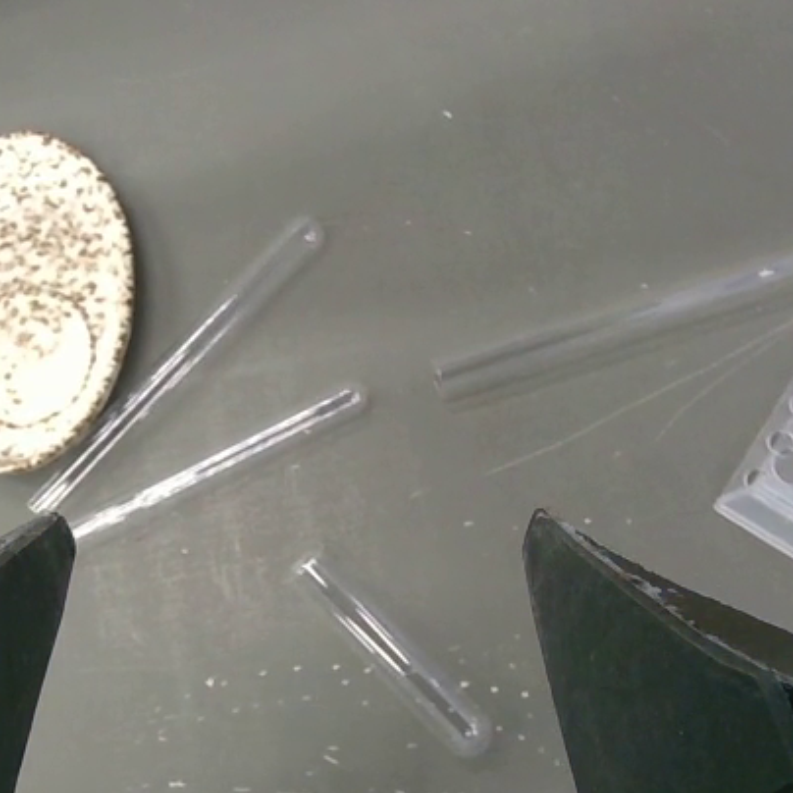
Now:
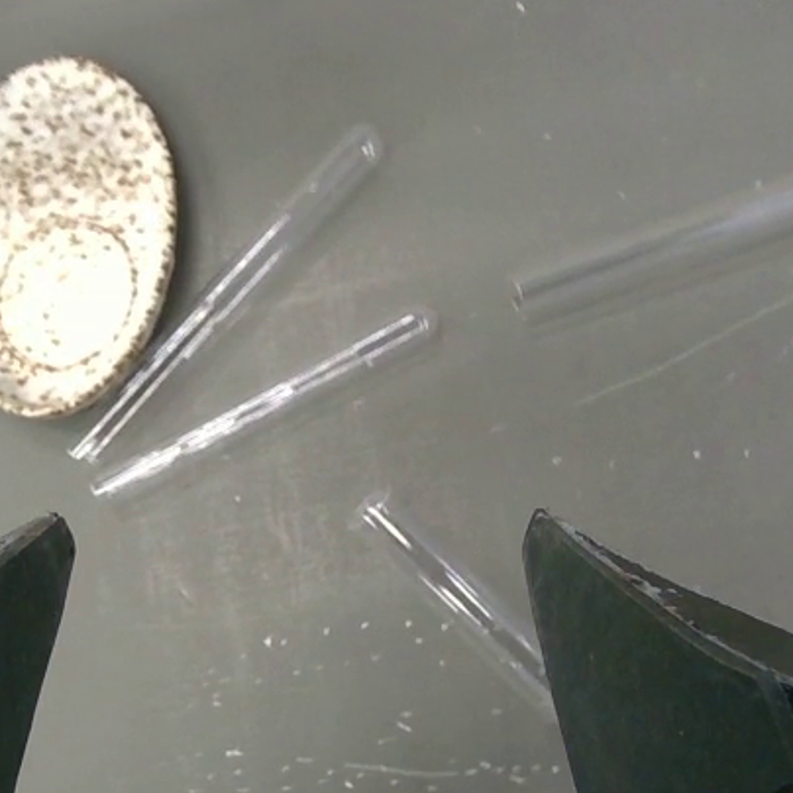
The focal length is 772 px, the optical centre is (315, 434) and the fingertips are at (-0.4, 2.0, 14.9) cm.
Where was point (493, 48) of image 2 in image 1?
[423, 151]
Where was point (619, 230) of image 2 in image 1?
[527, 321]
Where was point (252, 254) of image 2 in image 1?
[203, 327]
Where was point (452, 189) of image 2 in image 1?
[384, 277]
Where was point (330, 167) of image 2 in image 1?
[277, 252]
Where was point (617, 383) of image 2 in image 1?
[521, 457]
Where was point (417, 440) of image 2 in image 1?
[347, 502]
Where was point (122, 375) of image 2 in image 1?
[80, 437]
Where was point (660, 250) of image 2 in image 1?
[562, 341]
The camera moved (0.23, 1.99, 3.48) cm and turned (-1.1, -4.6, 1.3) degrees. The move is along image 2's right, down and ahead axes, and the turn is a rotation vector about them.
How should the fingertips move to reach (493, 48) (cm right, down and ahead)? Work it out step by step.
Match in image 1: (423, 151)
Lens distortion: small
Corrected for the turn = (423, 151) rotated by (1.1, 4.6, -1.3) degrees = (481, 127)
Parallax in y = 127 - 48 = 79 px
Pixels from centre = 127 - 434 = -307 px
Depth = (focal length * move down - pixels from centre * move ahead) / parallax = (772 * 1.99 - (-307) * 3.48) / 79 = (1536.28 - (-1068.36)) / 79 = 2604.64 / 79 = 33.0 cm
Right of the camera: about 7.7 cm
Down from the camera: about -16.7 cm
From the fingertips = (right, down, depth) - fingertips = (7.7, -16.7, 33.0) - (-0.4, 2.0, 14.9) = (8.1, -18.7, 18.1) cm
If I closed now, would that point be between the fingertips? no
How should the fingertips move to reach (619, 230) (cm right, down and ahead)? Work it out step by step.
Match in image 1: (527, 321)
Lens distortion: small
Corrected for the turn = (527, 321) rotated by (1.1, 4.6, -1.3) degrees = (593, 297)
Parallax in y = 297 - 230 = 67 px
Pixels from centre = 297 - 434 = -137 px
Depth = (focal length * move down - pixels from centre * move ahead) / parallax = (772 * 1.99 - (-137) * 3.48) / 67 = (1536.28 - (-476.76)) / 67 = 2013.04 / 67 = 30.0 cm
Right of the camera = (x - centre x) * depth / focal length = (619 - 315) * 30.0 / 772 = 11.8 cm
Down from the camera = (y - centre y) * depth / focal length = (230 - 434) * 30.0 / 772 = -7.9 cm
From the fingertips = (right, down, depth) - fingertips = (11.8, -7.9, 30.0) - (-0.4, 2.0, 14.9) = (12.2, -9.9, 15.1) cm
If I closed now, would that point be between the fingertips? no
